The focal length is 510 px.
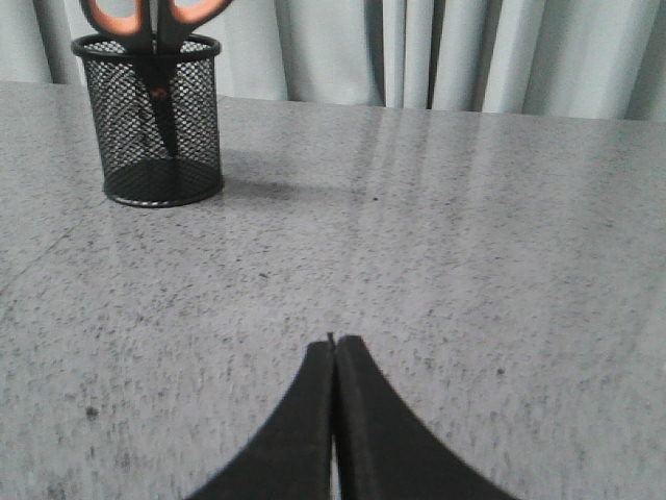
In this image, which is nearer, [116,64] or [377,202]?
[116,64]

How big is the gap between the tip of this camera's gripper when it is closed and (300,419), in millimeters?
38

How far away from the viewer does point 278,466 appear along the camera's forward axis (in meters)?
0.068

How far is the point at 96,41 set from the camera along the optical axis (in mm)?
325

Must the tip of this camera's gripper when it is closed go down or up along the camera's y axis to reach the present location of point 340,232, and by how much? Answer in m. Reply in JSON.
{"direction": "up", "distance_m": 0.036}

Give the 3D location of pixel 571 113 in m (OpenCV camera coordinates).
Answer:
(0.277, -0.148, 0.605)

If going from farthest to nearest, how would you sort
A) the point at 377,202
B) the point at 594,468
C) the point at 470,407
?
the point at 377,202
the point at 470,407
the point at 594,468

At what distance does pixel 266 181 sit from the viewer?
1.275 ft

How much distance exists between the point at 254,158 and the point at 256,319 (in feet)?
0.722

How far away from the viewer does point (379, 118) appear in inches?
22.20

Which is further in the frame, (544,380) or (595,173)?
(595,173)

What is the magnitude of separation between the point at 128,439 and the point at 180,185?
0.634 ft

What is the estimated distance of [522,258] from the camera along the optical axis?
309 mm

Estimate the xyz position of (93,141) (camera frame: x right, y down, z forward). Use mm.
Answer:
(-203, -81, 428)

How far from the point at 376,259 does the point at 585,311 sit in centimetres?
11.3

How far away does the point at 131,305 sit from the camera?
245 mm

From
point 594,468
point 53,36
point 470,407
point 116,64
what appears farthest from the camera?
point 53,36

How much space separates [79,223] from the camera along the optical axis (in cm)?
30.8

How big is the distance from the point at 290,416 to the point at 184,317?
0.171 m

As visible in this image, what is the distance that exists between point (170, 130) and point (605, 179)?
35.5 cm

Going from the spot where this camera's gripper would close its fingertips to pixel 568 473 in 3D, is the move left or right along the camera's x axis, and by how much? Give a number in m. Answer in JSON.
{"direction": "right", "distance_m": 0.080}

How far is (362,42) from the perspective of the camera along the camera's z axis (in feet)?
1.915

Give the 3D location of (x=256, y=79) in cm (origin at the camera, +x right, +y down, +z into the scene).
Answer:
(-9.4, -18.6, 59.6)

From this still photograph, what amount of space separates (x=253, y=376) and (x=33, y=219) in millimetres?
189

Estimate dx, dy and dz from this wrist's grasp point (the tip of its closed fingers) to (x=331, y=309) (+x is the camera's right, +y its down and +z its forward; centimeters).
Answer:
(-0.3, 0.3, 13.4)

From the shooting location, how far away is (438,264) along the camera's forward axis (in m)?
0.297
